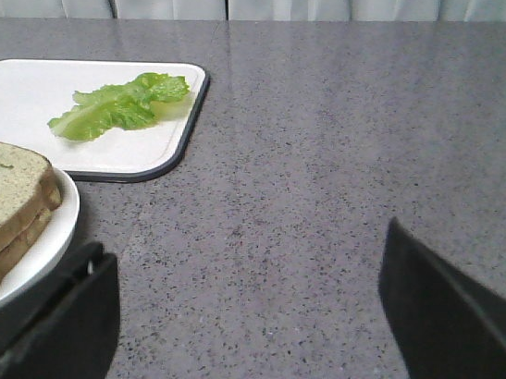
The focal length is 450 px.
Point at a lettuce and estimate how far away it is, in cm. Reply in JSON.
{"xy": [121, 105], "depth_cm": 49.2}
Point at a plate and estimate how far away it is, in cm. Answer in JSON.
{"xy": [47, 250], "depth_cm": 34.2}
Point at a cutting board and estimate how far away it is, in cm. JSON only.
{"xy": [19, 102], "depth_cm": 53.9}
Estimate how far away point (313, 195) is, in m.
0.397
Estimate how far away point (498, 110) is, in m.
0.501
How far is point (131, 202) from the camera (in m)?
0.397
